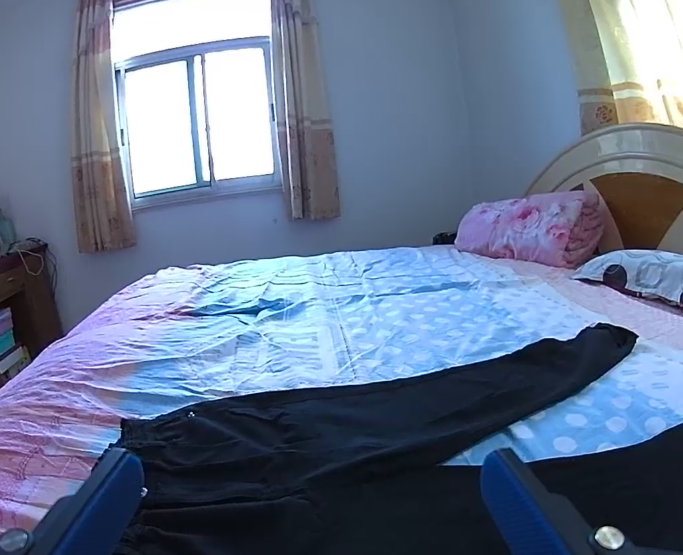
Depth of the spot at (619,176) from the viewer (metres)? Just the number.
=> 1.30
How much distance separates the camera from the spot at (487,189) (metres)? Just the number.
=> 2.44
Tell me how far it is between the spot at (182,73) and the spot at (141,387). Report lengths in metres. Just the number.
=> 2.33
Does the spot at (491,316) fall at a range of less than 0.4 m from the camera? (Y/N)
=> N
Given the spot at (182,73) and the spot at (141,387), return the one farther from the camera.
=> spot at (182,73)
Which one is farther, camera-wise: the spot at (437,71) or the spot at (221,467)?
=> spot at (437,71)
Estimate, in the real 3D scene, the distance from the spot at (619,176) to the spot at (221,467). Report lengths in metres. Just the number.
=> 1.65
